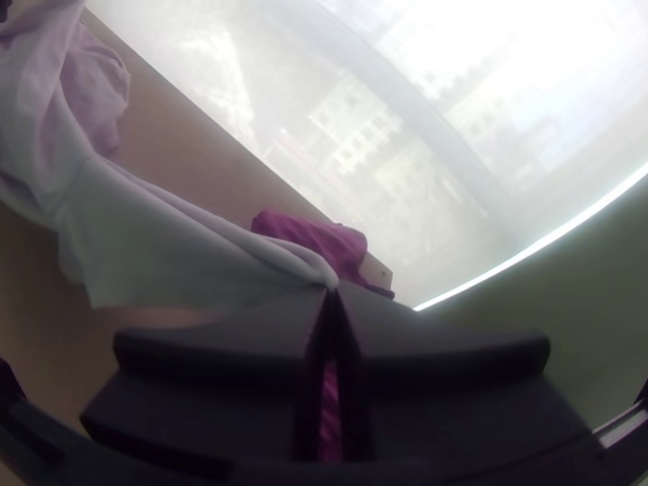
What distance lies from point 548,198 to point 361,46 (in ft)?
1.69

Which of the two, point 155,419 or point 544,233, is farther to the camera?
point 544,233

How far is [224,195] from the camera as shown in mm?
391

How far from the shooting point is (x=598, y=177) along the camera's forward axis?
46.5 cm

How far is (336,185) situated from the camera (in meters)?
0.70

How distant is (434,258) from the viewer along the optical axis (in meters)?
0.75

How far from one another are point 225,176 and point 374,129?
13.24 inches

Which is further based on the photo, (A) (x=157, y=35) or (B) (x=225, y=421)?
(A) (x=157, y=35)

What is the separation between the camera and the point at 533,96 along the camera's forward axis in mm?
438

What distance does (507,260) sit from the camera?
0.68m

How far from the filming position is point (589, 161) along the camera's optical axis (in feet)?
1.50

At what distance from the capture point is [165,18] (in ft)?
1.71

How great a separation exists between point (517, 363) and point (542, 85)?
0.62 m

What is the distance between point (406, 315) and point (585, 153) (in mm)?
682

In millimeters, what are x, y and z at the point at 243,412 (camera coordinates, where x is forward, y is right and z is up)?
(37, -11, -24)

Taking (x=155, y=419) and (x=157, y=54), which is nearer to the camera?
(x=155, y=419)

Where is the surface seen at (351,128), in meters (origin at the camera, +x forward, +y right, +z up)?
(0.607, 0.056, 0.236)

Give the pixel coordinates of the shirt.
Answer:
(161, 257)
